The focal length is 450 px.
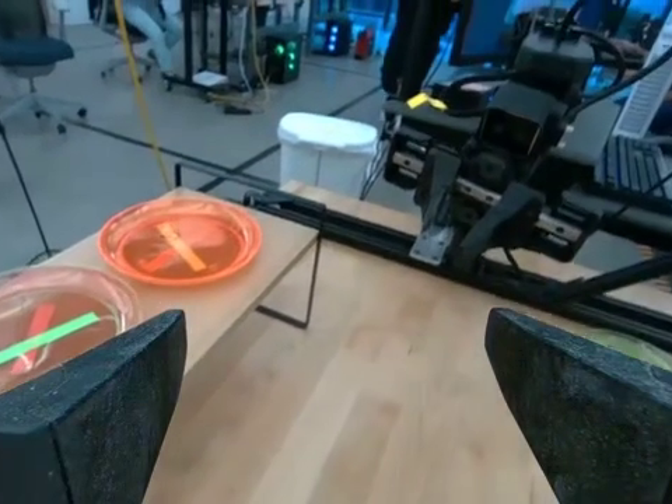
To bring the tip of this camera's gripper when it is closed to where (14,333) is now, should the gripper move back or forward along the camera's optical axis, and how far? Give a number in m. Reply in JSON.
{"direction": "forward", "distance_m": 0.204}

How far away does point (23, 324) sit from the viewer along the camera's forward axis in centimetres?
32.3

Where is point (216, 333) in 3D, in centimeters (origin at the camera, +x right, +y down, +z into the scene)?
(-9.7, 6.6, 35.8)

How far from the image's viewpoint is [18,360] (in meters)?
0.296

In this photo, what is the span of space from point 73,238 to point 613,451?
2.457 m

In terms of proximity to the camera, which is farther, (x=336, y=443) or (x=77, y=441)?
(x=336, y=443)

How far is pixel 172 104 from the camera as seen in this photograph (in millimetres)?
3953

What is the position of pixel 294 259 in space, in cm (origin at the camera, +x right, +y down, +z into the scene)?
(-4.4, 0.8, 47.0)

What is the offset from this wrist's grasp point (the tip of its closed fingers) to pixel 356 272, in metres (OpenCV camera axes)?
(0.029, 0.012, 0.609)

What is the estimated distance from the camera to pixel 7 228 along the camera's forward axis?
2.154 meters

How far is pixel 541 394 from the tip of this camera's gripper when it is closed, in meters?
0.044

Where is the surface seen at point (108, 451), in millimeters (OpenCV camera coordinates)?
(-37, 32, 70)

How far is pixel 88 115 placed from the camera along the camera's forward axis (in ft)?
11.723

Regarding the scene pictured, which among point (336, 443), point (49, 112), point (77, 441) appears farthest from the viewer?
point (49, 112)

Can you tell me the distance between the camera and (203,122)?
367.5 centimetres

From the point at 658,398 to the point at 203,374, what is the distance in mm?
490

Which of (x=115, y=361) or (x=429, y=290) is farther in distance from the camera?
(x=429, y=290)

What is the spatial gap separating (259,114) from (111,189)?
1.782m

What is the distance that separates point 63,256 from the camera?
15.99 inches

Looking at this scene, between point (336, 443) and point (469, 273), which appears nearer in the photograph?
point (336, 443)

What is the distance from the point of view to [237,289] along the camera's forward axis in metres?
0.409

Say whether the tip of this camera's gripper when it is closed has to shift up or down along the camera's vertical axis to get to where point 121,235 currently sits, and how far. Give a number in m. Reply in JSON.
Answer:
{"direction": "up", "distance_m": 0.036}

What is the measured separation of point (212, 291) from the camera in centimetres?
40.0

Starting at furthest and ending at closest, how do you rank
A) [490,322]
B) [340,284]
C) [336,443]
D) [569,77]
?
[340,284]
[336,443]
[569,77]
[490,322]

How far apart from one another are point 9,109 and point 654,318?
400.3cm

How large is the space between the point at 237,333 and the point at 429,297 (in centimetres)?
29.6

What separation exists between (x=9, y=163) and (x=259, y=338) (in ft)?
9.890
